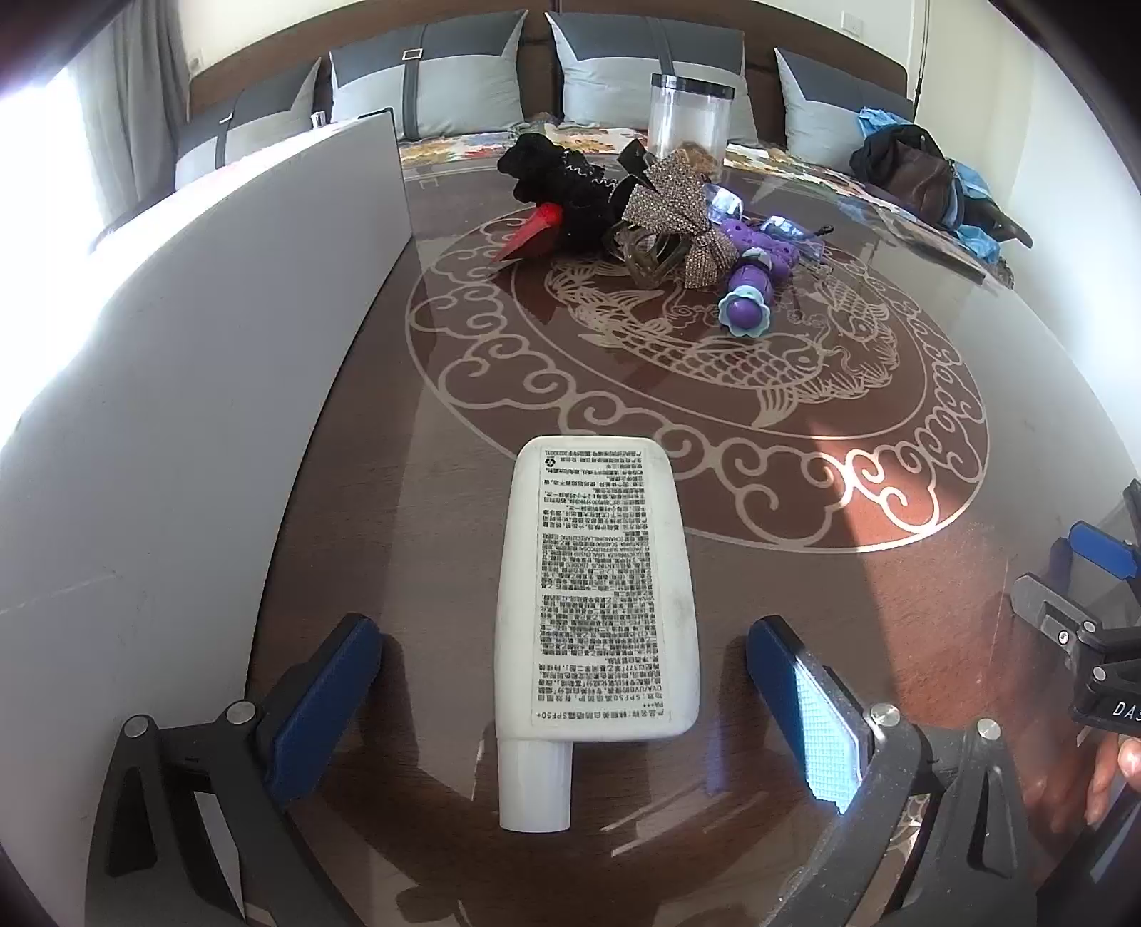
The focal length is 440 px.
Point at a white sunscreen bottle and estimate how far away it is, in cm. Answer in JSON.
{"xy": [596, 592], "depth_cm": 10.2}
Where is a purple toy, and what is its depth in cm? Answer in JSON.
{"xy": [749, 282], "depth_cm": 18.1}
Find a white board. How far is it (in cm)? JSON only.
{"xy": [193, 371], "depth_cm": 8.0}
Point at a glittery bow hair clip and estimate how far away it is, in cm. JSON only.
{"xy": [674, 214], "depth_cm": 16.9}
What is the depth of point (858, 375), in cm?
17.7
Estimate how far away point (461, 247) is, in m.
0.243
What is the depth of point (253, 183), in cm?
8.6
